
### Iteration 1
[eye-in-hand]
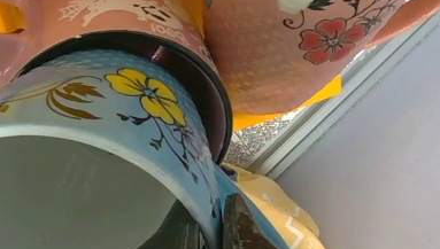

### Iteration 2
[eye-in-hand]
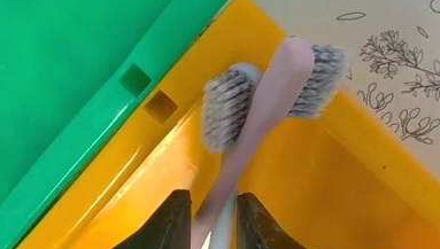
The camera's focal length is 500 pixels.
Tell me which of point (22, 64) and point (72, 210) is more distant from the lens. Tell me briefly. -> Point (22, 64) is the farther one.
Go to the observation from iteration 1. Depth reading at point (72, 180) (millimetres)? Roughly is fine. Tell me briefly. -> Its depth is about 179 mm.
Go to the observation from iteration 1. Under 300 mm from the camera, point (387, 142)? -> No
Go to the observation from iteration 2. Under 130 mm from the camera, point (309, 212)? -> No
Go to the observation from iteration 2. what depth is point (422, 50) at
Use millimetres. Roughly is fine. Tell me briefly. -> Point (422, 50) sits about 195 mm away.
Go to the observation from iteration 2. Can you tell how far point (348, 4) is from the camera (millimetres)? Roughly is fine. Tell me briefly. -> The camera is 195 mm from point (348, 4).
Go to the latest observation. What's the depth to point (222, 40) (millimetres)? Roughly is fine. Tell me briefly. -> About 124 mm.
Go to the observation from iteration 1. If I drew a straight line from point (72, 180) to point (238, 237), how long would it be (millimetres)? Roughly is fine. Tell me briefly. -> Approximately 96 mm.
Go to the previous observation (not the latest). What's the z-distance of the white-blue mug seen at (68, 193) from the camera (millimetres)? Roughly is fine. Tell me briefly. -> The depth is 177 mm.
